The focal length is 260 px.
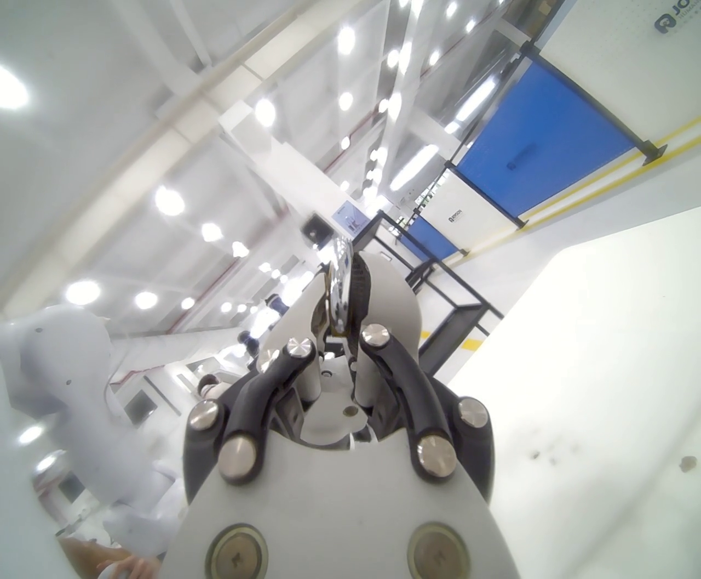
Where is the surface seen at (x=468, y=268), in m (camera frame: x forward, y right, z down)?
(3.490, 1.608, -0.140)

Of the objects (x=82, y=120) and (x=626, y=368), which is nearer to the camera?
(x=626, y=368)

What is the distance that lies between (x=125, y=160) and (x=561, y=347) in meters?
3.594

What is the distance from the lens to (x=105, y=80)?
210.5 centimetres

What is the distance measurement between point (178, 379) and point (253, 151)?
4417 mm

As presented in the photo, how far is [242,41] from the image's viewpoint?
2.763 metres

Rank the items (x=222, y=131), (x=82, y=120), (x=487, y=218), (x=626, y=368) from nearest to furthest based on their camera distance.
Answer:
(x=626, y=368)
(x=82, y=120)
(x=222, y=131)
(x=487, y=218)

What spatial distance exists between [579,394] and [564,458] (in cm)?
8.1

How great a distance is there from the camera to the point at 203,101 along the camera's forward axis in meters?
2.660

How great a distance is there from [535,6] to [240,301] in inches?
314.04

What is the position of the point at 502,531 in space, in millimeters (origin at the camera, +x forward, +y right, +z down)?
(253, 161, 261)

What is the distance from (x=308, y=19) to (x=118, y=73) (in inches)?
79.28

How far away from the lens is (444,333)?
1349 millimetres

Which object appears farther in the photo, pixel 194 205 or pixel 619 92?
pixel 194 205

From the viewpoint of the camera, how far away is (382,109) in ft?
16.907

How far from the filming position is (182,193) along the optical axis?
334.8cm

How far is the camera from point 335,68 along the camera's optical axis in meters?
3.654

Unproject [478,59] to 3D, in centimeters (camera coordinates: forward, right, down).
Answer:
(516.2, 269.9, -454.0)

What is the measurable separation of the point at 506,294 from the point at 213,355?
5786 millimetres

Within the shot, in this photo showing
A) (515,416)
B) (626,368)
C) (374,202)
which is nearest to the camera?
(626,368)

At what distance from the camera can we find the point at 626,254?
393mm

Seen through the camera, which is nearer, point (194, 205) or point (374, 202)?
point (194, 205)

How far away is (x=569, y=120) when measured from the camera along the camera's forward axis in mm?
1851
